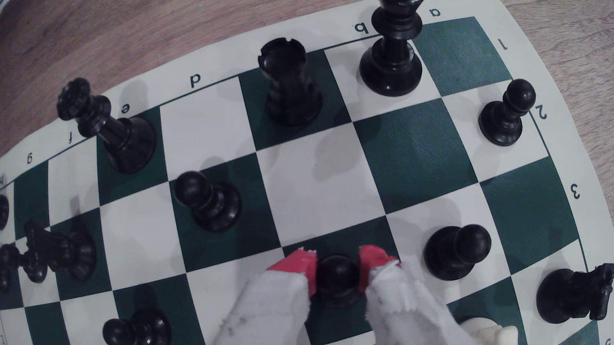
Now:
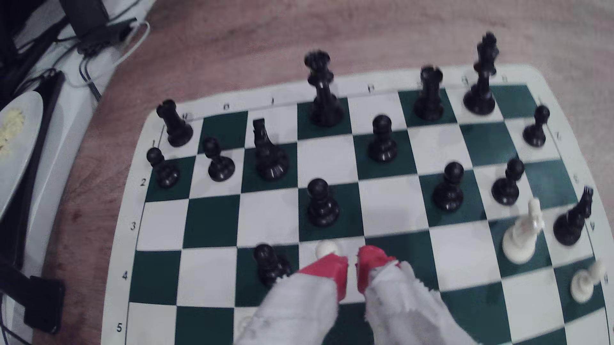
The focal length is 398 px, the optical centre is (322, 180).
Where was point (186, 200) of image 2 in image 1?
[24, 312]
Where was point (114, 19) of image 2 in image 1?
out of view
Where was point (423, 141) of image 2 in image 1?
[289, 177]
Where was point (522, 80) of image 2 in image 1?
[467, 13]
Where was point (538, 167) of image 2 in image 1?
[511, 189]
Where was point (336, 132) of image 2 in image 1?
[147, 183]
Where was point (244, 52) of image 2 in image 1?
[51, 61]
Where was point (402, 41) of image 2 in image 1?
out of view
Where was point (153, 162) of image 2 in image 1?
out of view
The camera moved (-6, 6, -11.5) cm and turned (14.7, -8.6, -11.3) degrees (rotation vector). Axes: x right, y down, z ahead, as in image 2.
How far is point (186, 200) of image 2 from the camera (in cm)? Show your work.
Match in image 1: (24, 312)
Lens distortion: too large to triangulate
Estimated depth ≈ 25.1 cm
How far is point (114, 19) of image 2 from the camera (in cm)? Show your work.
Match in image 1: out of view, so can't triangulate
Estimated depth ≈ 46.1 cm
